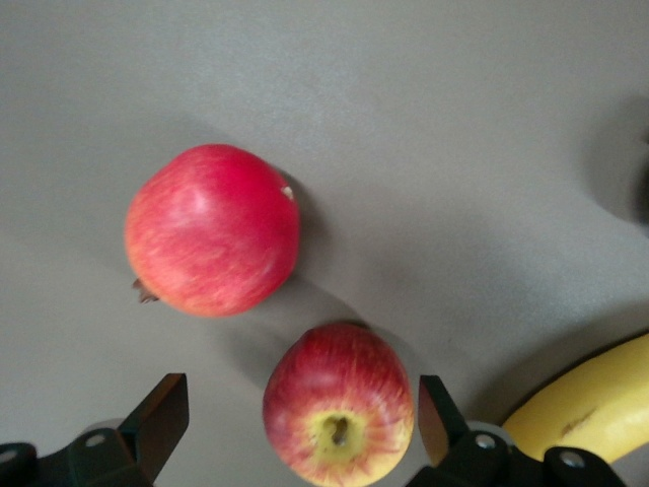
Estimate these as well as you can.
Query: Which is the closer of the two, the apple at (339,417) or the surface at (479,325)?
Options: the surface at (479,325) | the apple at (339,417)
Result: the apple at (339,417)
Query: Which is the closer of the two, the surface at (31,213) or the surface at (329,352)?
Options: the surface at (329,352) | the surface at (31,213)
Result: the surface at (329,352)
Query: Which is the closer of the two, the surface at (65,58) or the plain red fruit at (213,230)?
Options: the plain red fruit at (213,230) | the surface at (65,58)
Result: the plain red fruit at (213,230)
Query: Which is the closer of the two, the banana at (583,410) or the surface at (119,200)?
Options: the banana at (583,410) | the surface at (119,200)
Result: the banana at (583,410)
